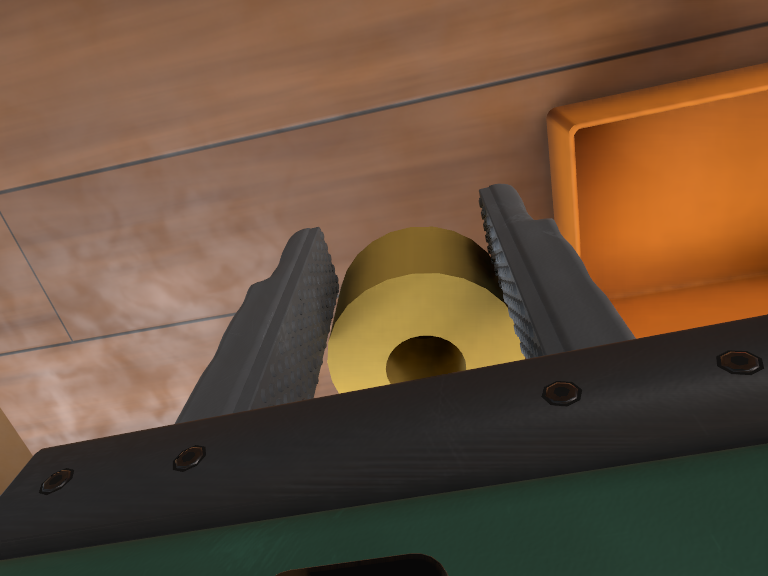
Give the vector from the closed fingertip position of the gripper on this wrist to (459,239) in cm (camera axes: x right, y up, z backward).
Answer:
(1.7, -0.1, 0.7)

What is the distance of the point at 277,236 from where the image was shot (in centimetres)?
36.9

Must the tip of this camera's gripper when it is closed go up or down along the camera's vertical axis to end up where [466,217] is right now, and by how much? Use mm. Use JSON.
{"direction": "up", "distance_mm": 30}

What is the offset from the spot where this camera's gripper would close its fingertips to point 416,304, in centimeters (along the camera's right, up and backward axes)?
(0.2, -2.1, 3.2)

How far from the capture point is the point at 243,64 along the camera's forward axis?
0.32 m

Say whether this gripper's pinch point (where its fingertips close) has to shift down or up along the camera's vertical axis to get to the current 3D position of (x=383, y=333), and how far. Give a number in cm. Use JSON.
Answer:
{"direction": "down", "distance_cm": 3.0}

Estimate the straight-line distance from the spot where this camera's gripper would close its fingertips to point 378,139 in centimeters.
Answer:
17.0

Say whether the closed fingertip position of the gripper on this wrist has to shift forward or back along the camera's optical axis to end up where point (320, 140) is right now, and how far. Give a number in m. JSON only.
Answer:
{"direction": "forward", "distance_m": 0.153}

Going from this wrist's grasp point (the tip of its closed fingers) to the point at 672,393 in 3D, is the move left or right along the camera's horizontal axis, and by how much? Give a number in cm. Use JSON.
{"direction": "right", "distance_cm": 2.6}

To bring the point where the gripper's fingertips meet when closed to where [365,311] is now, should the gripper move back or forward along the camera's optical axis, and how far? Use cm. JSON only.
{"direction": "back", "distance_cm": 2.9}

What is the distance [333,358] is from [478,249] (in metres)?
0.06

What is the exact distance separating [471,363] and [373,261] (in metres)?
0.04

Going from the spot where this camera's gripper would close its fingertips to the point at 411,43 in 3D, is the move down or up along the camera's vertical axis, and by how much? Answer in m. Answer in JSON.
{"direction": "up", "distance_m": 0.124}

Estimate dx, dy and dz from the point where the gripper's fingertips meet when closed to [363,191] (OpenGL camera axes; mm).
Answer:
(-21, 46, -167)

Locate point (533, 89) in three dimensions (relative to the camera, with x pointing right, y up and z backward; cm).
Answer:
(8.8, 11.7, -31.9)

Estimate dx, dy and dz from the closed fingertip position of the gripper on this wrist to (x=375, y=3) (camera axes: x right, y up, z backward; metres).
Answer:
(-0.012, 0.143, -0.117)

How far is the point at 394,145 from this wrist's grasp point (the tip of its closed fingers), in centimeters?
16.9

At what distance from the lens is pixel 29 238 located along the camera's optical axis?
0.38 meters

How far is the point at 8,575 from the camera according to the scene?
0.06m

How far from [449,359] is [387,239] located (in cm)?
4.5
